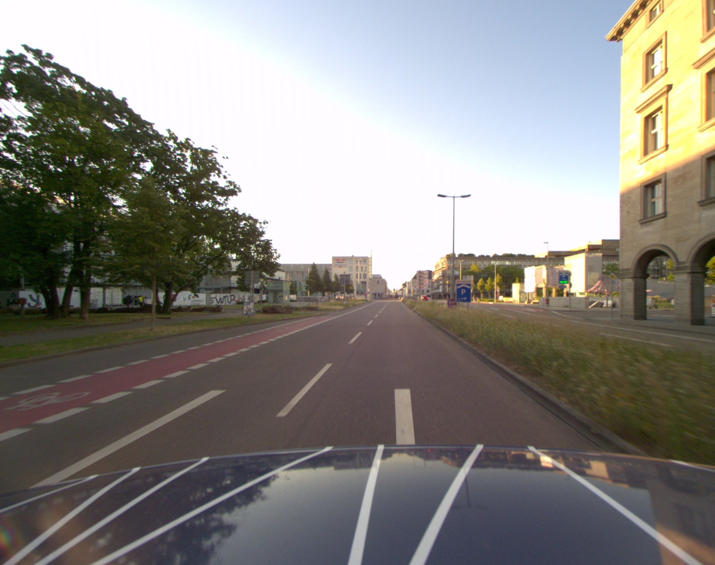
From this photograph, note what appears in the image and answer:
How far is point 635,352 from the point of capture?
5.97 metres

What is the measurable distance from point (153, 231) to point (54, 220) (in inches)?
240

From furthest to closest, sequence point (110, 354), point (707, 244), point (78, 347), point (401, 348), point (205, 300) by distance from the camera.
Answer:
point (205, 300) → point (707, 244) → point (78, 347) → point (110, 354) → point (401, 348)

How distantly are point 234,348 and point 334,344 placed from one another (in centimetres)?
339

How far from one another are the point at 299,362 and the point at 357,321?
1175 cm

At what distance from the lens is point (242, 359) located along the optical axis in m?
8.32

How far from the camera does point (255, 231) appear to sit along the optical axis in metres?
23.3

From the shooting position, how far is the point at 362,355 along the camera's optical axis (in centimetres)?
815

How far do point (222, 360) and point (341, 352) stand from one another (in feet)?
10.7

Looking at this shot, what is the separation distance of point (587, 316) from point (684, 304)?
9.16 meters

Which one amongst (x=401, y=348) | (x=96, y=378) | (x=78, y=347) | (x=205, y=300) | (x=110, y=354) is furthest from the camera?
(x=205, y=300)

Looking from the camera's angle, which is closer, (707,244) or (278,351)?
(278,351)

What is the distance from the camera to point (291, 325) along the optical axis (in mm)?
17846

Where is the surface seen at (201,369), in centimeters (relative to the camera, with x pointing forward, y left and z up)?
(737, 376, -216)

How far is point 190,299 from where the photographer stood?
46.2m

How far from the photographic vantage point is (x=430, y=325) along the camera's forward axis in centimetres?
1534

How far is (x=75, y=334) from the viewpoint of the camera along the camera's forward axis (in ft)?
46.5

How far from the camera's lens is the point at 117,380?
6716 millimetres

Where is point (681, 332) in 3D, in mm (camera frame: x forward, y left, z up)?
(12860, -15868, -2444)

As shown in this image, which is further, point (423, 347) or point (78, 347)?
point (78, 347)

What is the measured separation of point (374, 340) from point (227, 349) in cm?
508

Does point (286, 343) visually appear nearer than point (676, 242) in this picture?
Yes

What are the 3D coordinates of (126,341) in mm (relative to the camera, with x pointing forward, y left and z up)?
(12516, 9241, -2402)
